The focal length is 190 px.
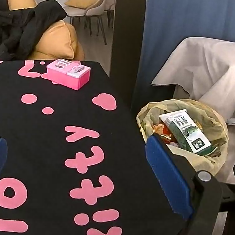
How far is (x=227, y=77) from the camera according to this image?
44.4 cm

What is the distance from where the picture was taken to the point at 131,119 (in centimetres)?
45.8

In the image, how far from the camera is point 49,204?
257mm

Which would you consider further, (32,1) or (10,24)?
(32,1)

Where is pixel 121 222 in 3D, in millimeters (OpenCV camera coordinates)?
(13, 160, 261)

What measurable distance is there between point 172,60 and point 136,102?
219 millimetres

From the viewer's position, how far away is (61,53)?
661 mm

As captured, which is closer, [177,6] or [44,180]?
[44,180]

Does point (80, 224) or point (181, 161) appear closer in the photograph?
point (181, 161)

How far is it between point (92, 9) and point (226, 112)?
1995 mm

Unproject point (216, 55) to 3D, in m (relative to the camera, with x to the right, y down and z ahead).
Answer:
(0.298, -0.163, 0.483)

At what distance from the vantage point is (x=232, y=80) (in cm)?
44.6

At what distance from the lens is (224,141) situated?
408 millimetres

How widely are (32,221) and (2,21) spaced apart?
0.79 m

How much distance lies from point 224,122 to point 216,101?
66mm

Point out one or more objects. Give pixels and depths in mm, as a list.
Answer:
- table [27, 132]: 359 mm
- pink box [68, 73]: 491 mm

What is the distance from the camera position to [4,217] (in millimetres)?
215

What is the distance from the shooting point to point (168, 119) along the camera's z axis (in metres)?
0.48
